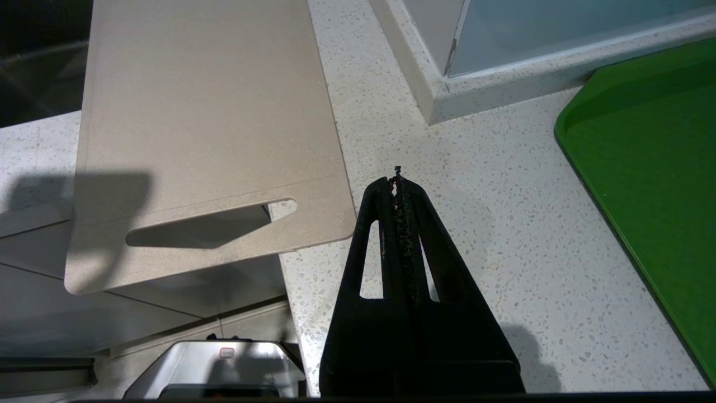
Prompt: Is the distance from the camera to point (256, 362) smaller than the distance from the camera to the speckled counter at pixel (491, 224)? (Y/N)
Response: N

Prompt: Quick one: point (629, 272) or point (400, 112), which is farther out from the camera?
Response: point (400, 112)

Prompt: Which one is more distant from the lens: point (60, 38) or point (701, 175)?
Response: point (60, 38)

